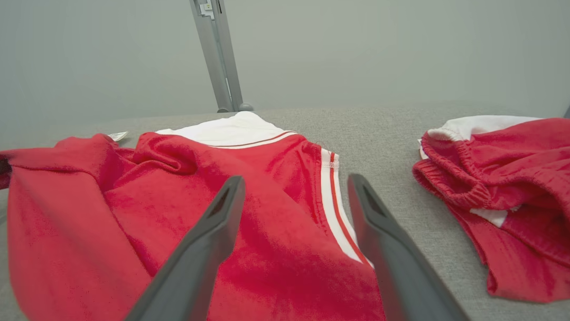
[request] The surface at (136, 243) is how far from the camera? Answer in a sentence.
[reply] The surface at (136, 243) lies at roughly 18 centimetres from the camera.
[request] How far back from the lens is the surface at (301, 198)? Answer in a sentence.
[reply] From where the picture was taken, the surface at (301, 198) is about 22 centimetres away.
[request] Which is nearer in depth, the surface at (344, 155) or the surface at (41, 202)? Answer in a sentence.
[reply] Comparing the surface at (344, 155) with the surface at (41, 202), the nearer to the camera is the surface at (41, 202).
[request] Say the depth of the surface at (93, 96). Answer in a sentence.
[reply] From the viewpoint of this photo, the surface at (93, 96) is 73 centimetres away.
